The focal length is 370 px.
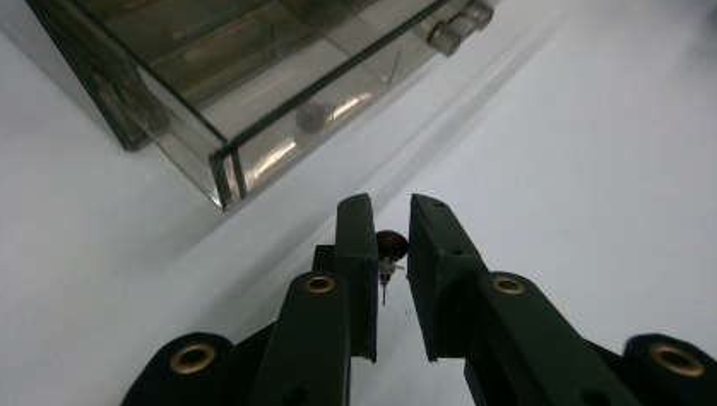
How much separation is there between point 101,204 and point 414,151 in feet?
0.447

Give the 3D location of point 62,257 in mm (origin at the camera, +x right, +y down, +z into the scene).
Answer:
(-108, 20, 134)

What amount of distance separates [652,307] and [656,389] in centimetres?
13.8

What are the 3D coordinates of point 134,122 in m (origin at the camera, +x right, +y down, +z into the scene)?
(-0.086, -0.031, 0.141)

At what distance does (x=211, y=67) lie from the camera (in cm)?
17.2

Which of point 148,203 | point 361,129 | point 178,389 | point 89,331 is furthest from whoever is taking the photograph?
point 361,129

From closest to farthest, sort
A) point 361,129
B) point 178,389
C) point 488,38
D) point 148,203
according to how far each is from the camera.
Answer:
point 178,389, point 148,203, point 361,129, point 488,38

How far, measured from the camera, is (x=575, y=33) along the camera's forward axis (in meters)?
0.246

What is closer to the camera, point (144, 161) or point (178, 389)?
point (178, 389)

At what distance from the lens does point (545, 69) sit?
224 mm

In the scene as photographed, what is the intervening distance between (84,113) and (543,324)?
0.629ft

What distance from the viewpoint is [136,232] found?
0.469ft

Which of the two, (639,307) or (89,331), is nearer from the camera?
(89,331)

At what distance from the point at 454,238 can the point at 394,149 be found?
104mm

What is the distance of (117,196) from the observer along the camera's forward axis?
14.8 centimetres

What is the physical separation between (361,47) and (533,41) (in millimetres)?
115

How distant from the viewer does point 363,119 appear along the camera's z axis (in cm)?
18.6

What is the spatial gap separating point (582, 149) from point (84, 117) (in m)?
0.243

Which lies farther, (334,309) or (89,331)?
(89,331)

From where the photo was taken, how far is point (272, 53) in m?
0.187

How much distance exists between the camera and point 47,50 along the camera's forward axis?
0.573 feet

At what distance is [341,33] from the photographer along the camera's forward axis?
0.208 m

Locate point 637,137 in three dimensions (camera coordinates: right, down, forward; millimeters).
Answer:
(157, -37, 207)
